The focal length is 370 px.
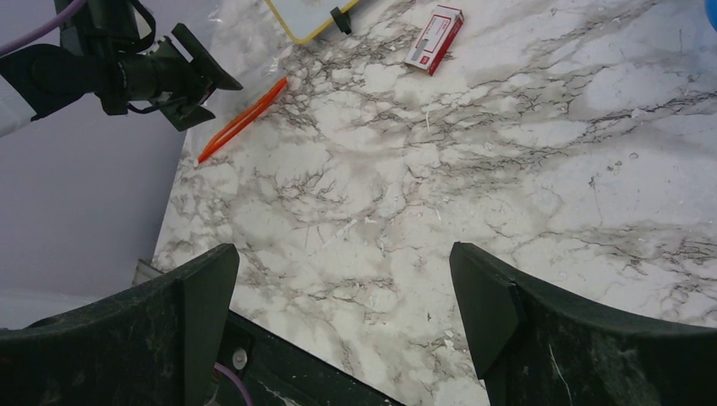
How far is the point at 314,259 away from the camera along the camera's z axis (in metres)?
0.473

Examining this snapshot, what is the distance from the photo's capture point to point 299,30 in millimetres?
521

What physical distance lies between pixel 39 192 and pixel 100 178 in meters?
0.089

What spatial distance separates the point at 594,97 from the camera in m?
0.322

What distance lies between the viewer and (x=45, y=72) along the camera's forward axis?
350 millimetres

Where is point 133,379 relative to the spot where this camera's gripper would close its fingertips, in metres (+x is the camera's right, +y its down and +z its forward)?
(-0.043, 0.020, -0.070)

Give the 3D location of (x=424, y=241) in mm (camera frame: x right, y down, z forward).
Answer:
(67, 38, 390)

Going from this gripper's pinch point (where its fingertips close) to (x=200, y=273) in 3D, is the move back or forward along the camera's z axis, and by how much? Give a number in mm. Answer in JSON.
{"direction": "back", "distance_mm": 36}

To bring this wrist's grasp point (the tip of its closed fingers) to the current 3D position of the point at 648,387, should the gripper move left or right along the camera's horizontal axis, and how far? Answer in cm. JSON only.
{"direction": "right", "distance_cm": 4.9}

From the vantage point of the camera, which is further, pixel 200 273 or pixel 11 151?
pixel 11 151

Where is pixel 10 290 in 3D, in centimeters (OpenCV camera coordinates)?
(-56.8, 13.8, 58.7)

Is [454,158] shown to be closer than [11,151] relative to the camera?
Yes

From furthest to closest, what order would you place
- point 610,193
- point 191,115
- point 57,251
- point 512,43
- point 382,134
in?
point 57,251, point 191,115, point 382,134, point 512,43, point 610,193

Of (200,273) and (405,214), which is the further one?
(405,214)

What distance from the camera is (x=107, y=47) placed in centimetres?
39.6

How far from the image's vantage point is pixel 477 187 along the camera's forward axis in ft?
1.205

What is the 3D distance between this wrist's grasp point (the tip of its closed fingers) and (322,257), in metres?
0.323

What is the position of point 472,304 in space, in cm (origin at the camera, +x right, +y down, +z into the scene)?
(3.7, 3.3, 12.3)

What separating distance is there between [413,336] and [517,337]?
1.000 ft

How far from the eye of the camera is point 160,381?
0.090 m

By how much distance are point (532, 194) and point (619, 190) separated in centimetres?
6.7

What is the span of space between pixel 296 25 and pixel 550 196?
0.410 m

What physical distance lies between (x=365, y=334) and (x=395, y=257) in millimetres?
92

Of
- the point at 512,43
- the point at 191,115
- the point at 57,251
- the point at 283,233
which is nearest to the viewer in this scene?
the point at 512,43

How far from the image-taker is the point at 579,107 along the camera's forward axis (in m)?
0.327

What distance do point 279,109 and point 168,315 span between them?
1.694 ft

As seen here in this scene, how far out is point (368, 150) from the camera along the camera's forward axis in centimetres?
45.6
